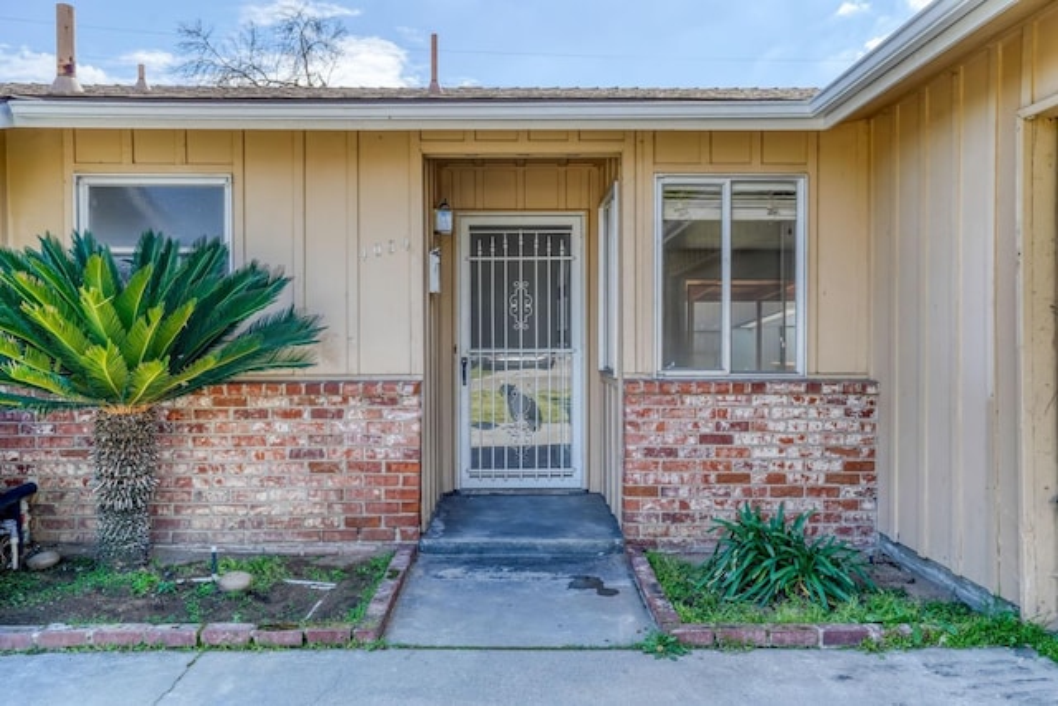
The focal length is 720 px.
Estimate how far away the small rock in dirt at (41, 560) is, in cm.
446.1
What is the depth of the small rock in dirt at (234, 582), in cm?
403.9
